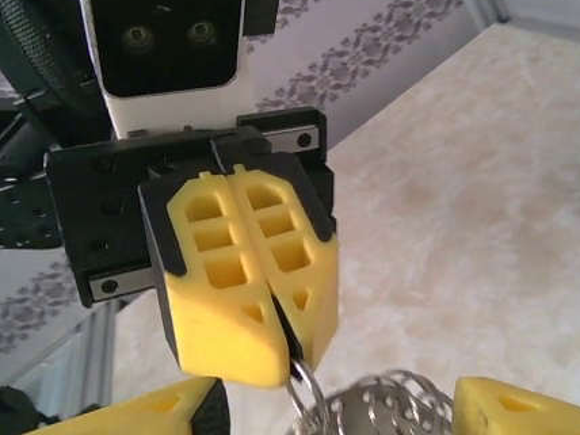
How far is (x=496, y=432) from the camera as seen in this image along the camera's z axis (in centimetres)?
6.9

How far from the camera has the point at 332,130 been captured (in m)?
0.817

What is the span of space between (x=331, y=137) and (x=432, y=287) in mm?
396

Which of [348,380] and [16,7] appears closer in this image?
[16,7]

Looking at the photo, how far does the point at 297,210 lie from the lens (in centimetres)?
16.4

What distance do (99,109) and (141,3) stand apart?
101mm

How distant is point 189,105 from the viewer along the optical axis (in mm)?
180

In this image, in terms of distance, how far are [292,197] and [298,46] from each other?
63.1 centimetres

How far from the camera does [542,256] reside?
426 millimetres

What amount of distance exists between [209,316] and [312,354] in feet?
0.093

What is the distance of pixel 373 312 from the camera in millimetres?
501

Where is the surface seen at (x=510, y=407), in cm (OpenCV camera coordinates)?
(3.3, 2.8, 7.7)

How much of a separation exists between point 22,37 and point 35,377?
71.8 centimetres

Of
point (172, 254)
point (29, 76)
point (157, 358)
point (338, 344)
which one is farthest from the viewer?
point (157, 358)

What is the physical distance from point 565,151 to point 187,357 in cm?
45.9

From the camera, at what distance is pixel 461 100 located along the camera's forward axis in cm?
66.0

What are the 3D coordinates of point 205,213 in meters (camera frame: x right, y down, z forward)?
(-0.026, -0.001, 0.166)

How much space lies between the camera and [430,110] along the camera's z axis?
0.689 m

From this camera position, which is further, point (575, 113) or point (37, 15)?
point (575, 113)

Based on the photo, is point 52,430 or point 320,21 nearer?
point 52,430

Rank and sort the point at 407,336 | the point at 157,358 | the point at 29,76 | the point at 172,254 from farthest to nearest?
the point at 157,358 → the point at 407,336 → the point at 29,76 → the point at 172,254

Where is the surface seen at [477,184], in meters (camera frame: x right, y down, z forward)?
(0.193, -0.033, 0.533)

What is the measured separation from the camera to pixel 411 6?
763 mm
